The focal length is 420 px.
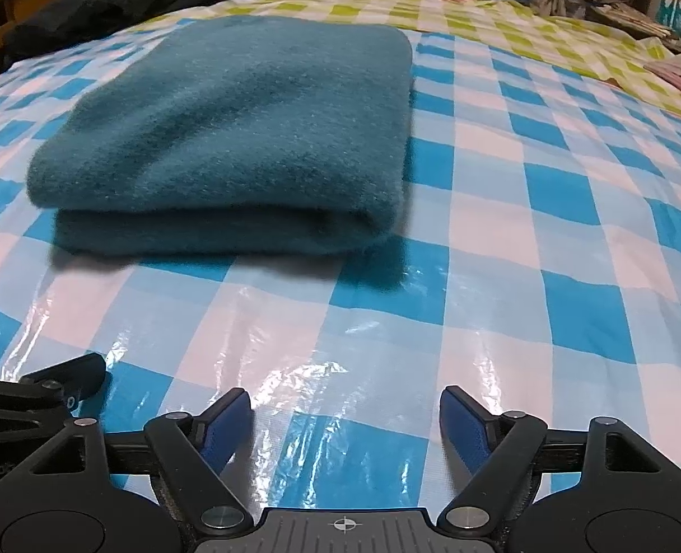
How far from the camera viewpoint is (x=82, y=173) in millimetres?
185

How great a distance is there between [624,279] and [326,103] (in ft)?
0.660

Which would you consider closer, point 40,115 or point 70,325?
point 70,325

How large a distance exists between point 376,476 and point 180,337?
0.345ft

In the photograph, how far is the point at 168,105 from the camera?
0.668 ft

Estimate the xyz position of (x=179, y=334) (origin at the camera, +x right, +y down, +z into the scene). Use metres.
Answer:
(-0.074, 0.026, 0.181)

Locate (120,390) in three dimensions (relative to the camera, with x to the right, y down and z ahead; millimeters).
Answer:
(-96, 49, 160)

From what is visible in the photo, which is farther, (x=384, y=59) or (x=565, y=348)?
(x=384, y=59)

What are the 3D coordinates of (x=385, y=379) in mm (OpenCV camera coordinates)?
(18, 42, 168)

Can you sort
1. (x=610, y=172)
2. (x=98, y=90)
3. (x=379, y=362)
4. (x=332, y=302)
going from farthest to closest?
(x=610, y=172), (x=98, y=90), (x=332, y=302), (x=379, y=362)

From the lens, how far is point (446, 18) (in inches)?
27.29

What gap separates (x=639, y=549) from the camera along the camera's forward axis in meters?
0.039

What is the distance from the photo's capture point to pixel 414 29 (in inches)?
23.37

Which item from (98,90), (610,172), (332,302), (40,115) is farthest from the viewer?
(40,115)

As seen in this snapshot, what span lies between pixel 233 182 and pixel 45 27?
89.4cm

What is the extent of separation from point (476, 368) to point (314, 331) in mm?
73

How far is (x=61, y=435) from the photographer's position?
0.070 m

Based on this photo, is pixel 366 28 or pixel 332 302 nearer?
pixel 332 302

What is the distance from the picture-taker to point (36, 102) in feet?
1.306

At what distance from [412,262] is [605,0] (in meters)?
1.988

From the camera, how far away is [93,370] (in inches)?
5.99

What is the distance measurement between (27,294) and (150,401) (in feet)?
0.384

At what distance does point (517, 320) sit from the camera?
7.46 inches
